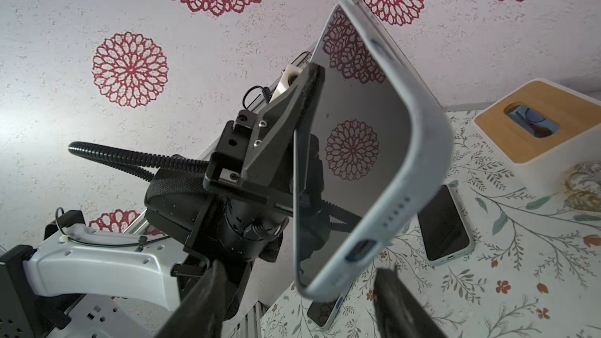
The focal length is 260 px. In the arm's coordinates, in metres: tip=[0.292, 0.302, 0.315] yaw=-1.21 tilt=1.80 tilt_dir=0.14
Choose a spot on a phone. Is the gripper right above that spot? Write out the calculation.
Phone: at (447, 240)
Spot straight below the gripper: (301, 285)
Error right in the image ≈ 0.071 m
Error up in the image ≈ 0.307 m
Image right, in the arm's axes = (cos(yaw), sin(yaw)) = (cos(-1.21), sin(-1.21)) = (0.353, -0.936)
Image up, in the arm's axes = (-sin(yaw), cos(yaw)) = (0.936, 0.353)
Move = error right · image right + error up · image up = 0.071 · (0.353, -0.936) + 0.307 · (0.936, 0.353) = (0.312, 0.042) m
New position = tip + move = (0.292, 0.302) + (0.312, 0.042) = (0.604, 0.344) m
Distance to move = √(0.312² + 0.042²) = 0.315 m
Lined up (within 0.02 m)? 0.315 ≥ 0.02, so no
